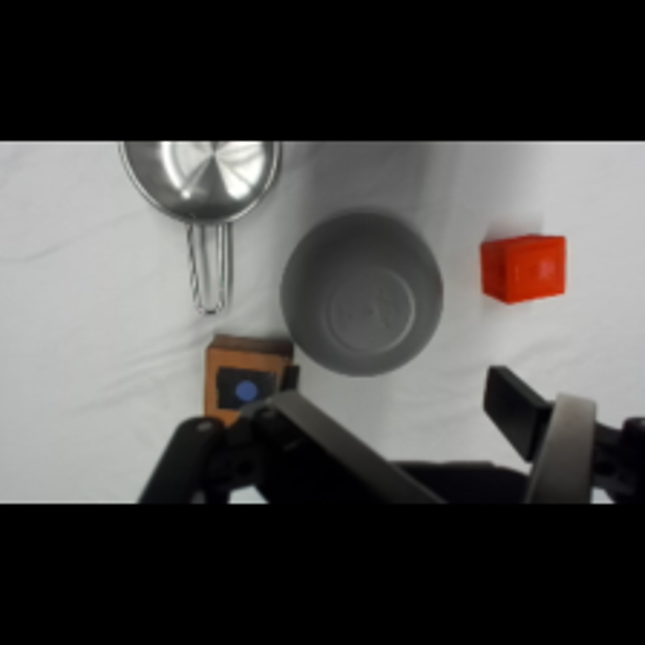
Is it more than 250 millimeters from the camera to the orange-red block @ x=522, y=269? Yes
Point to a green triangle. I can't spot any green triangle.
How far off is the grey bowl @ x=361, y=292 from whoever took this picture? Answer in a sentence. The grey bowl @ x=361, y=292 is at a depth of 328 millimeters.
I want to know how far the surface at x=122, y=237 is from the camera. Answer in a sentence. The range from the camera to the surface at x=122, y=237 is 363 millimeters.
